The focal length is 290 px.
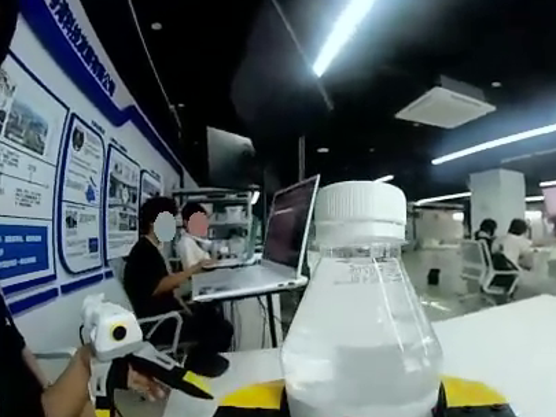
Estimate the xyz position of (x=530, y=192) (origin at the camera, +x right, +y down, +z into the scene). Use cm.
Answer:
(426.8, -45.4, 365.2)

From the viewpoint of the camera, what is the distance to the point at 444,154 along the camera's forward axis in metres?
4.468

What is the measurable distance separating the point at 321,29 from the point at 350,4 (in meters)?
0.559

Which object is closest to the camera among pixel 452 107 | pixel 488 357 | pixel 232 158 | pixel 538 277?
pixel 488 357

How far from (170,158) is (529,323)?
5.049m

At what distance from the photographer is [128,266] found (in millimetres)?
1573

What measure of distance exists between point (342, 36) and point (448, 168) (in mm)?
3692

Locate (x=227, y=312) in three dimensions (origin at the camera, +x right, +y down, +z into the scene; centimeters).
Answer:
(-35.4, 64.7, 179.3)

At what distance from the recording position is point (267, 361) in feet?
1.727

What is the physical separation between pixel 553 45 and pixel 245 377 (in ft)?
10.533

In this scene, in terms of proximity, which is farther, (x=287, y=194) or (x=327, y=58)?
(x=327, y=58)

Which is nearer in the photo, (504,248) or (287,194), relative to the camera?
(287,194)

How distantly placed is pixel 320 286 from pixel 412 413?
50mm

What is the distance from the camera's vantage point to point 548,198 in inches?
93.04

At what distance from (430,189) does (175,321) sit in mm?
4671

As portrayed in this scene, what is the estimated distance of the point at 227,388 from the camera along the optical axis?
1.371 feet

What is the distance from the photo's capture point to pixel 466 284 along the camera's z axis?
2.881 m

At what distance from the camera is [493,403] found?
57 mm

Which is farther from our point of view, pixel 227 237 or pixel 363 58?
pixel 227 237

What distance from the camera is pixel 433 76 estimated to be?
2.545m

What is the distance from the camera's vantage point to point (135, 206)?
315.4 cm

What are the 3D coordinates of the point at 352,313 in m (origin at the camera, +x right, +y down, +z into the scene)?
(0.021, 0.030, 0.078)

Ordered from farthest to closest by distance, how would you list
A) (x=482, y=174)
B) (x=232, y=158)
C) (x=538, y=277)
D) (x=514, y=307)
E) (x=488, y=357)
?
(x=482, y=174) > (x=538, y=277) > (x=232, y=158) > (x=514, y=307) > (x=488, y=357)
